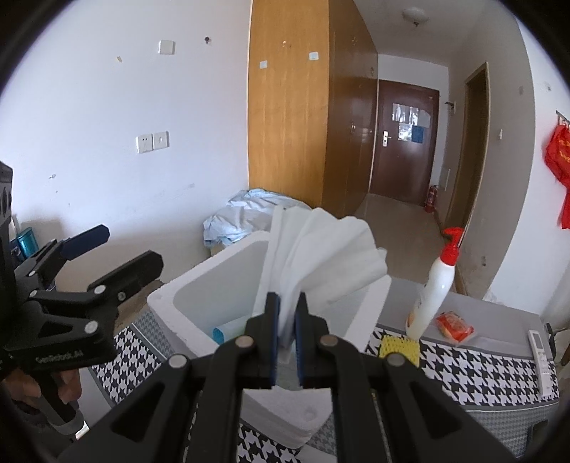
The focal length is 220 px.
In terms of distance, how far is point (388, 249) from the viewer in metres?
2.013

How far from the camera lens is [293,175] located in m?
1.421

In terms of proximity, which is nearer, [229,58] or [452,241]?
[452,241]

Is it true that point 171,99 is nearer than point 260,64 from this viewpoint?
Yes

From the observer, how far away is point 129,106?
650 mm

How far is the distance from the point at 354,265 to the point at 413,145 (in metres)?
3.744

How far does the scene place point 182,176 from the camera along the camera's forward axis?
3.535 feet

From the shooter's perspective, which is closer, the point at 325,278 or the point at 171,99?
the point at 325,278

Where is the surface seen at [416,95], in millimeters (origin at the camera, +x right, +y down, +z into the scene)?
(2102, -2342, 2417)

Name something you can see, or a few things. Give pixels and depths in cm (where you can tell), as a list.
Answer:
- yellow sponge (399, 347)
- houndstooth cloth (474, 367)
- white foam box (210, 303): 22.1 cm
- white remote (540, 351)
- orange packet (454, 326): 28.9 cm

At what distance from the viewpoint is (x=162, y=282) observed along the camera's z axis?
1120 millimetres

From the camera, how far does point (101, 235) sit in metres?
0.156

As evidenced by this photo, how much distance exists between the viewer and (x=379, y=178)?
3.398 meters

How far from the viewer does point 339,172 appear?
1627 mm

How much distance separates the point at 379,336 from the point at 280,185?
1.324 m

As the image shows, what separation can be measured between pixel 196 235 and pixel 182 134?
2.063 ft

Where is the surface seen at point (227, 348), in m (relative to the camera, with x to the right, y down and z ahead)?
(-0.022, 0.040, 0.073)

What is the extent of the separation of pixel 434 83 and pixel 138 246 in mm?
4217
